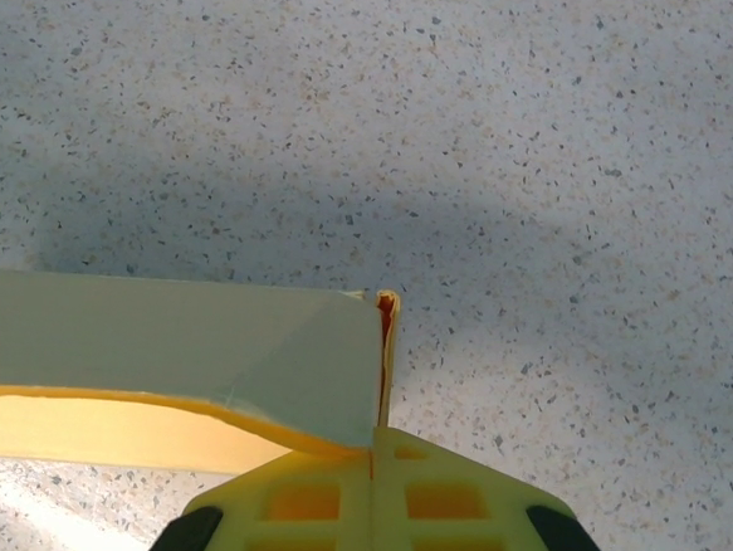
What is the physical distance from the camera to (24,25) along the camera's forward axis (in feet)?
0.761

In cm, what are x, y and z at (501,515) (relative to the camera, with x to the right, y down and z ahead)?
(1.7, 3.0, 6.2)

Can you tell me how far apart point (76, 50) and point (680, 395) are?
313 millimetres

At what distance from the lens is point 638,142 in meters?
0.222

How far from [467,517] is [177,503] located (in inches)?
6.51

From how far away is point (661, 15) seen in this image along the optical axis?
23.2 cm

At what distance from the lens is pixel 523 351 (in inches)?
8.19

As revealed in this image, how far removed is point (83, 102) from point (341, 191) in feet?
0.421

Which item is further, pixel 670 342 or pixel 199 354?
pixel 670 342

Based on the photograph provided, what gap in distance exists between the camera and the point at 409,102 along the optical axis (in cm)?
22.5

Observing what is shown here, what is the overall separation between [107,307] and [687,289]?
0.729 ft

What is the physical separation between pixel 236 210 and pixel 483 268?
11.1 centimetres

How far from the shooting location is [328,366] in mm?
90

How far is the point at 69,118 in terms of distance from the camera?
8.84 inches

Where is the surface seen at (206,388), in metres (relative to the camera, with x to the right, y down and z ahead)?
(-0.026, 0.018, 0.079)

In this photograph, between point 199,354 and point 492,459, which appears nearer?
point 199,354

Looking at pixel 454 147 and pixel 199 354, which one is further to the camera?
pixel 454 147

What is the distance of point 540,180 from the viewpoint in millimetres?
219

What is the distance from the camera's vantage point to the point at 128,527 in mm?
197

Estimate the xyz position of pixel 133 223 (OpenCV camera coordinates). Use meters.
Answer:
(-0.103, -0.023, 0.217)

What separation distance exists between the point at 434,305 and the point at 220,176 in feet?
0.363
